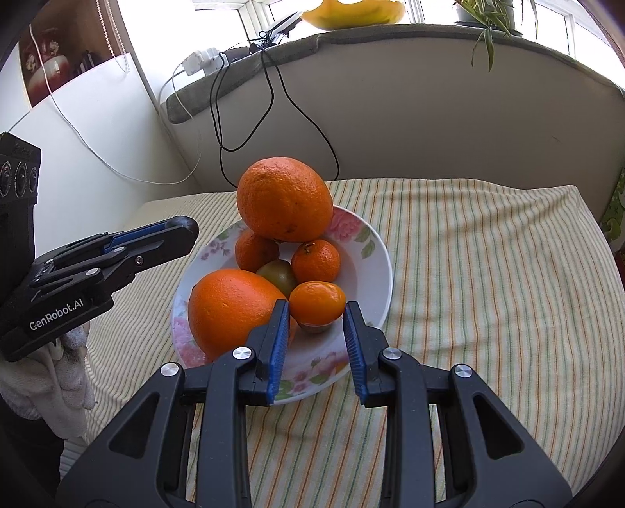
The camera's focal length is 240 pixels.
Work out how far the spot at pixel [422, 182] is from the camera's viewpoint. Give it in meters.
I'd say 0.242 meters.
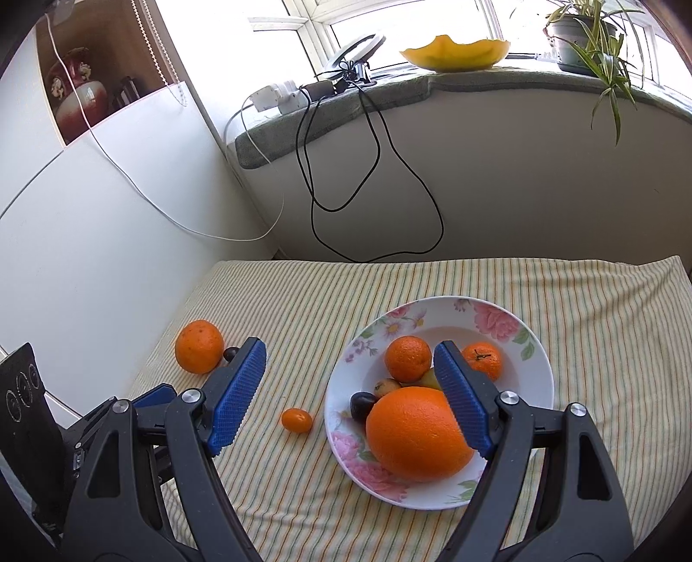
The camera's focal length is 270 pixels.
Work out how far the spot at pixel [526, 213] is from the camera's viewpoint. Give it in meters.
I'd say 0.388 meters.
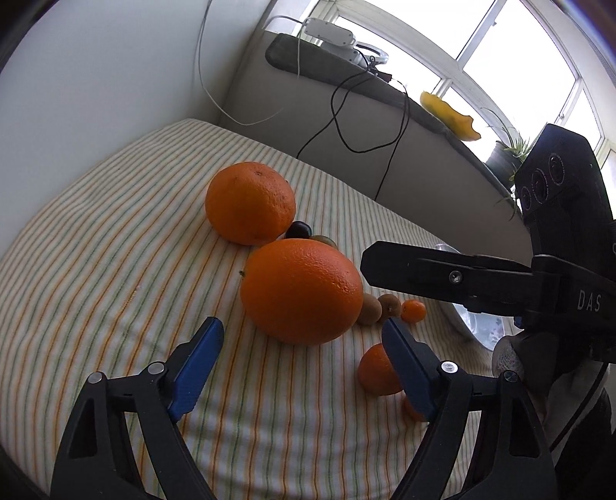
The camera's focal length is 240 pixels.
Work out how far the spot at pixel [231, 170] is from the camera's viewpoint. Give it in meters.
I'd say 0.163 meters.
